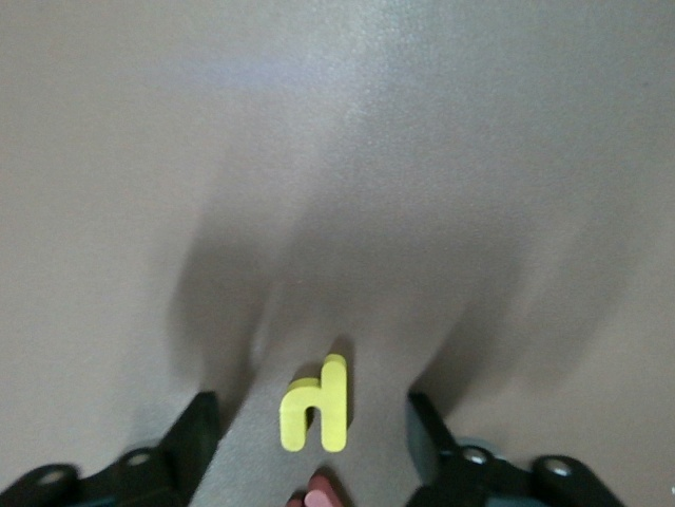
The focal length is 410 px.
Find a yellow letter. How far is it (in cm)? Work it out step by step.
Position in the image: (327, 393)
Edges: (282, 402), (346, 402)
Size in pixels = 346 − 282 = 64 px
Physical size ≈ 2.2 cm
Distance from the camera = focal length × physical size ÷ size in pixels = 410 × 2.2 ÷ 64 = 14.1 cm
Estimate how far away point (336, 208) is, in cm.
13.7
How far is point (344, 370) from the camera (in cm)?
13.8
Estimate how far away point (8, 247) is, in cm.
14.3
